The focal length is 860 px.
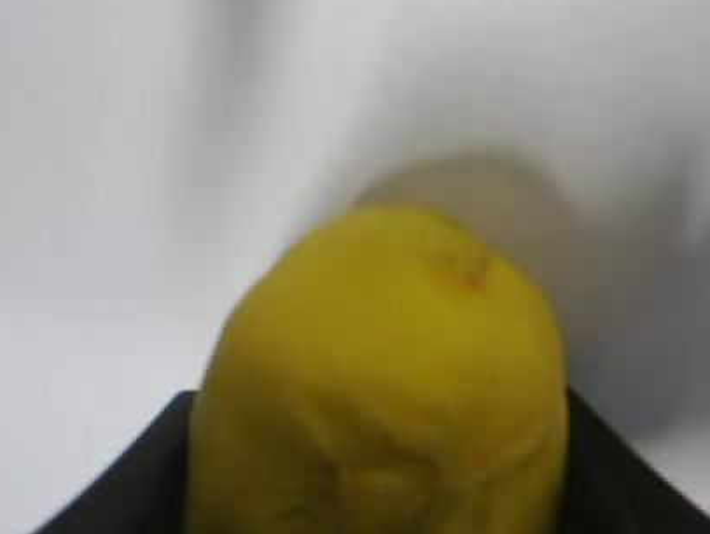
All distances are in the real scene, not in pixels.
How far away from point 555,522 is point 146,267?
7.9 centimetres

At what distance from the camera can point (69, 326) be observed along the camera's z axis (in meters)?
0.156

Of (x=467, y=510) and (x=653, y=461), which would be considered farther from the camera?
(x=653, y=461)

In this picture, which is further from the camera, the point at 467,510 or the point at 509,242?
the point at 509,242

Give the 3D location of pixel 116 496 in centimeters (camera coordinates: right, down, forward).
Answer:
(-2.4, 2.3, 8.9)

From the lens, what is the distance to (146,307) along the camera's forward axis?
14.8 cm

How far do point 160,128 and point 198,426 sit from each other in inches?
2.06

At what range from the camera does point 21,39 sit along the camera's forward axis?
0.130 m

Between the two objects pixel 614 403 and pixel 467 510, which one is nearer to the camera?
pixel 467 510

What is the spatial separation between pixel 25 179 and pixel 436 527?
0.306 feet

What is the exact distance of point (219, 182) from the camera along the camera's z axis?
12.9 cm

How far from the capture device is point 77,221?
0.143 metres

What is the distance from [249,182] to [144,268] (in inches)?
1.12

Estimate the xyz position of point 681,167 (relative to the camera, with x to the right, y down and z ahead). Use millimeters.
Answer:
(40, -12, 103)

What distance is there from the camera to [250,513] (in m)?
0.088

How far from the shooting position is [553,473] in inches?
3.60

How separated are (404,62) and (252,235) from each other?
3.7 centimetres

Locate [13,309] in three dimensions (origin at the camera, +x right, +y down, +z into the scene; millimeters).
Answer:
(-62, 8, 159)

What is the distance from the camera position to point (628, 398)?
0.121 m

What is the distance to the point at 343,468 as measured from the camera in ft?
0.278

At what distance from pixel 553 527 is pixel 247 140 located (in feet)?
0.219
